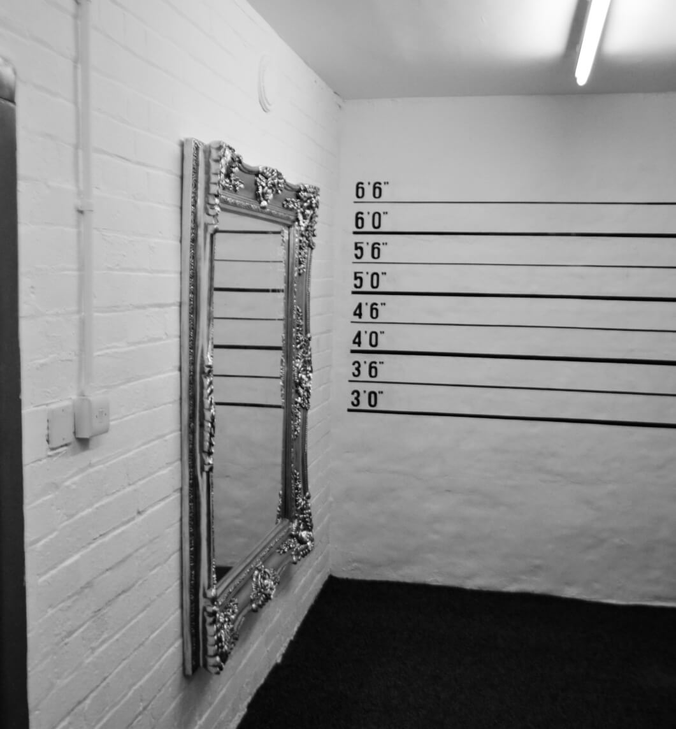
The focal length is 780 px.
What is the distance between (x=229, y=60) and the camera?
2.65 metres

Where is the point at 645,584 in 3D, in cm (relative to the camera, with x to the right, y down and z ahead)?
(166, 119, 423)

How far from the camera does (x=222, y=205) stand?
250 centimetres

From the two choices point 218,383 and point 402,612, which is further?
point 402,612

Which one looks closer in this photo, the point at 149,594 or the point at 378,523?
the point at 149,594

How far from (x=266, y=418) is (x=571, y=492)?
197 centimetres

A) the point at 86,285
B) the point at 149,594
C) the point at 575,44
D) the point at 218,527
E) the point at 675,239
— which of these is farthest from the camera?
the point at 675,239

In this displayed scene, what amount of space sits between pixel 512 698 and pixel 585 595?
1.20 m

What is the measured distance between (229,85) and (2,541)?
1.75 m

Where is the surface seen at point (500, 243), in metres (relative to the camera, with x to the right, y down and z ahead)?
(0.86, -0.64, 4.16)

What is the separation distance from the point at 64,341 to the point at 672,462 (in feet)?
11.2

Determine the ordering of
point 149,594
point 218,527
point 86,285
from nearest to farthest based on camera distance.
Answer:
point 86,285 → point 149,594 → point 218,527

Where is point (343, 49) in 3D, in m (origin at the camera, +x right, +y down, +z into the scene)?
(0.02, -1.33, 3.30)

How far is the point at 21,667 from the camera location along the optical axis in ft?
5.30

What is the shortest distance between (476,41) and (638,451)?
2.27m

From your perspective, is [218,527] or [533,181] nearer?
[218,527]

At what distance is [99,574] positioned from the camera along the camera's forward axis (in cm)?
198

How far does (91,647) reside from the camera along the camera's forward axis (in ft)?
6.41

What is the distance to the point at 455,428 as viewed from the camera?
4.29 meters

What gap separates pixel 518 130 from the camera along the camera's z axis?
4.11 metres

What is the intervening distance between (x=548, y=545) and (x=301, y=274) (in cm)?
210

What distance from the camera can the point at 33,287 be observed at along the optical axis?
1.65 meters

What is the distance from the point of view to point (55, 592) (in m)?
1.79
